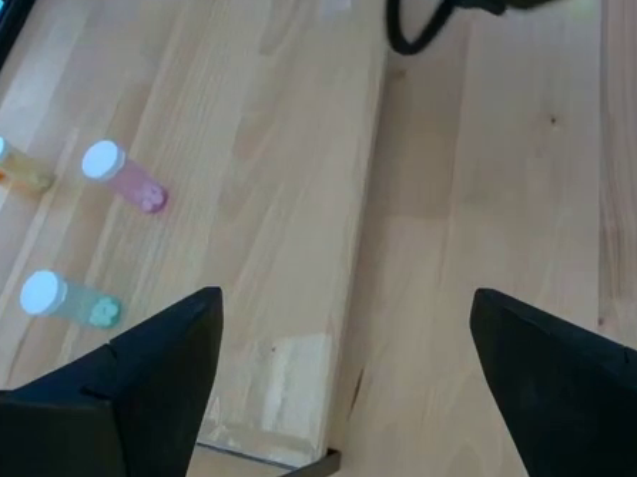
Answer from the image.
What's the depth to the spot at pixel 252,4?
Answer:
39.1 cm.
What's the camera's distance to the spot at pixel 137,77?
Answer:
46.3 cm.
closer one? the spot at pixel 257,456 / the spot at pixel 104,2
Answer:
The spot at pixel 257,456.
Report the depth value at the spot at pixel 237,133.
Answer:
34.6 cm.
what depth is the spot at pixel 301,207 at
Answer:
31.0 cm.
